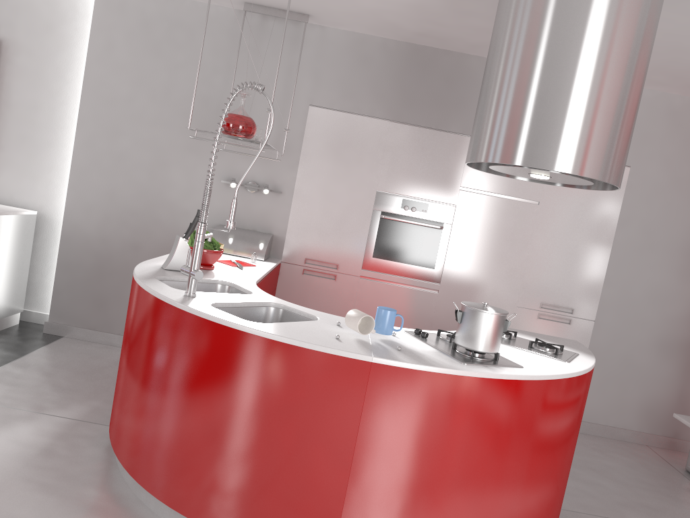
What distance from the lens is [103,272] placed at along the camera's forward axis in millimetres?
4479

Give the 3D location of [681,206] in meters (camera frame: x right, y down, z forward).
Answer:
(2.49, -0.39, 4.41)

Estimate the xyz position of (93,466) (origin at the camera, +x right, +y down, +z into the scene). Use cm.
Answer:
(-114, 94, 272)

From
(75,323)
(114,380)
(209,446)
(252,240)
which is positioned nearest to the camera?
(209,446)

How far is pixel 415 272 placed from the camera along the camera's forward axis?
4.47 m

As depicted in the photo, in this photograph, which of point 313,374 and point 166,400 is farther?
point 166,400

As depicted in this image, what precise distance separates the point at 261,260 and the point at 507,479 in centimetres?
236

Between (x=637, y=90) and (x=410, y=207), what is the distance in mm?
2210

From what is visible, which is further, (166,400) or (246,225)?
(246,225)

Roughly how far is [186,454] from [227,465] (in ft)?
0.64

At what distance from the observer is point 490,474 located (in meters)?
2.25

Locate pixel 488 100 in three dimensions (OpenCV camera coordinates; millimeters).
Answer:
(588, -651, 2453)

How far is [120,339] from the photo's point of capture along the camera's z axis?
177 inches

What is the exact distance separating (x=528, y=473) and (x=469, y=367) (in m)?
0.55

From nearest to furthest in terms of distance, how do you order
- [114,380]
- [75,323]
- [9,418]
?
[9,418]
[114,380]
[75,323]

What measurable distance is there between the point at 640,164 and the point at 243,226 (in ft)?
9.70

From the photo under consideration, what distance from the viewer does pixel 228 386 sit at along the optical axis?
7.23 ft

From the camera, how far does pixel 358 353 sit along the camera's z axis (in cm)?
208

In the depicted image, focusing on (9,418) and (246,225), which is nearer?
(9,418)

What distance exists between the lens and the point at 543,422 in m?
2.36

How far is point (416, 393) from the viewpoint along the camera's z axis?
211 cm

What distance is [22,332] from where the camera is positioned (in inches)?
175

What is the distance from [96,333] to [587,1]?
3.90 m
